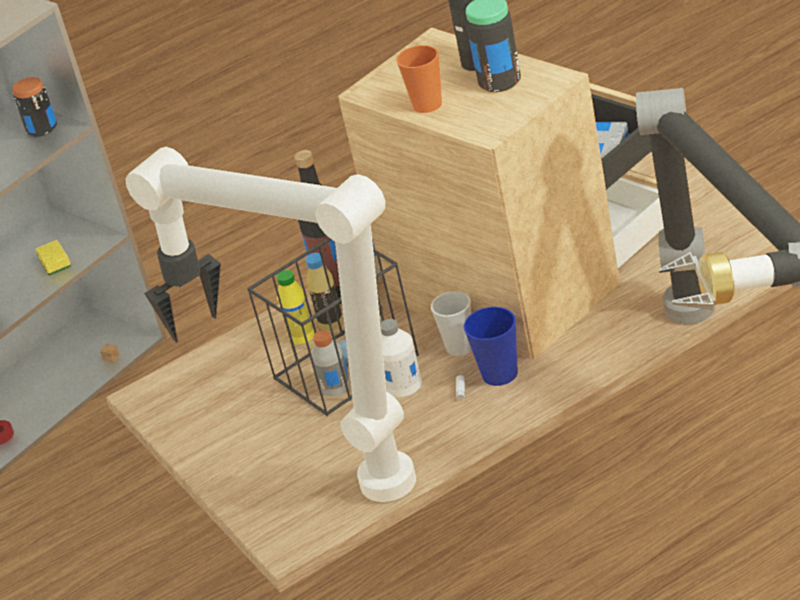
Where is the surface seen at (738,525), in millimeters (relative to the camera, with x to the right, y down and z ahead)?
(696, 464, 4238)

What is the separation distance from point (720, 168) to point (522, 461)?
1534 mm

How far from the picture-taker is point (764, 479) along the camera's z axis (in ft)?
14.20

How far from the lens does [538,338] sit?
3469mm

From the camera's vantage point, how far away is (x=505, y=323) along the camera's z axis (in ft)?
11.28

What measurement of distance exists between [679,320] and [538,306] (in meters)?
0.24

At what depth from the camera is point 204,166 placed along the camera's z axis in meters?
5.71

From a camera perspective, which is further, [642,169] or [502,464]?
[502,464]

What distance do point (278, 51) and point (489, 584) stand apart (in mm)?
2379

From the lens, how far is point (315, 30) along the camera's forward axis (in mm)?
6196

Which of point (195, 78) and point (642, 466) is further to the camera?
point (195, 78)

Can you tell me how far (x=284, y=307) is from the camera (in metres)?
3.59

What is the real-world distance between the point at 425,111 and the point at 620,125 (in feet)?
1.43

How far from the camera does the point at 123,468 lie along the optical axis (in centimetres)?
475.1

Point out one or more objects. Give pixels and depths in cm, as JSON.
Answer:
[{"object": "bottle", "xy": [329, 364], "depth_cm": 346.1}]

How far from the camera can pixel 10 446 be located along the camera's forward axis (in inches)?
191.79

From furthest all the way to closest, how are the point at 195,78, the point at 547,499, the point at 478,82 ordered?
the point at 195,78
the point at 547,499
the point at 478,82

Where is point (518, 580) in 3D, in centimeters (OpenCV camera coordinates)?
(24.3, 57.6, 423.2)
